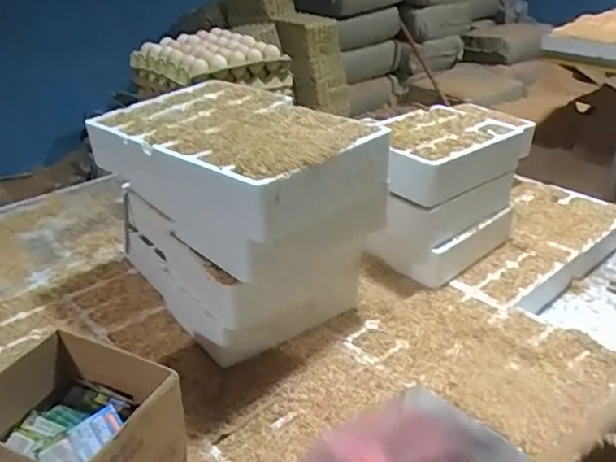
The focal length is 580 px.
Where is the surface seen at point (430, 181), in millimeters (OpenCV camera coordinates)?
(181, -73, 853)

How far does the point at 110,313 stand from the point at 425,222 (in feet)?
1.692

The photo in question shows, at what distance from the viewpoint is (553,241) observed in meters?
1.085

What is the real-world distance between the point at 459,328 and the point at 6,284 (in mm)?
876

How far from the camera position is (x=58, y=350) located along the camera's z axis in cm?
64.2

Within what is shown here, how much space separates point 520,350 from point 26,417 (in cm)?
63.1

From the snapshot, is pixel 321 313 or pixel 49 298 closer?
pixel 321 313

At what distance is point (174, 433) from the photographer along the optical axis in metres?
0.595

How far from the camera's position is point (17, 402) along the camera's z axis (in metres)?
0.616

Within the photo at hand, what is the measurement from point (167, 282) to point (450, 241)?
45.8 cm

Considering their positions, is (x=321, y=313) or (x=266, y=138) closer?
(x=266, y=138)

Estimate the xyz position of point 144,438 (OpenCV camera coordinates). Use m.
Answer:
(-0.156, 0.198, 0.550)

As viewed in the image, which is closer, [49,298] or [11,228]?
[49,298]

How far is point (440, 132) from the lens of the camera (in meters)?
0.960

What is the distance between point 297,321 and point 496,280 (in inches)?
14.61

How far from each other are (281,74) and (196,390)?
3.141 feet

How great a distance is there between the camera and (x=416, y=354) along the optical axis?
2.640 ft

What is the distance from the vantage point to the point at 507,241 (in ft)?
3.531

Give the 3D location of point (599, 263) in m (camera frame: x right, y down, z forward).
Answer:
(0.583, 0.064, 1.152)

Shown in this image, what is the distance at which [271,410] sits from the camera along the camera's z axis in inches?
27.71

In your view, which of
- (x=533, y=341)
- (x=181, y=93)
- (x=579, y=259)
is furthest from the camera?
(x=579, y=259)

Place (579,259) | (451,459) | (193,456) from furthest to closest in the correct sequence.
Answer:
(579,259)
(193,456)
(451,459)

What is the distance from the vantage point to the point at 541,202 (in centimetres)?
125.5
